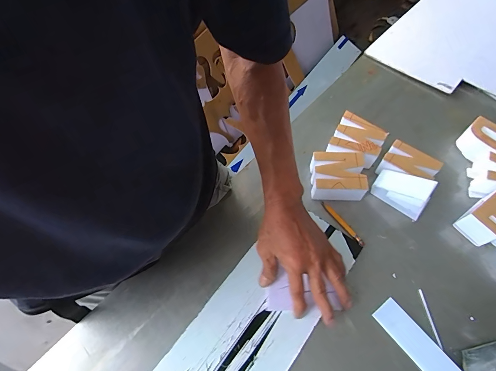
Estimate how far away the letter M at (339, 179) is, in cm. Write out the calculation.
Edge pixels: (310, 177), (367, 177)
Actual size parallel to the image plane ≈ 9.6 cm
Size in the image = 367 - 310 = 57 px
Focal length ≈ 300 px
Distance from the camera = focal length * actual size / size in the image = 300 * 9.6 / 57 = 50.5 cm
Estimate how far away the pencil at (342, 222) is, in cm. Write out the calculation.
Edge pixels: (321, 202), (363, 245)
Actual size parallel to the image plane ≈ 9.8 cm
Size in the image = sqrt((363 - 321)^2 + (245 - 202)^2) = 60 px
Distance from the camera = focal length * actual size / size in the image = 300 * 9.8 / 60 = 49.0 cm
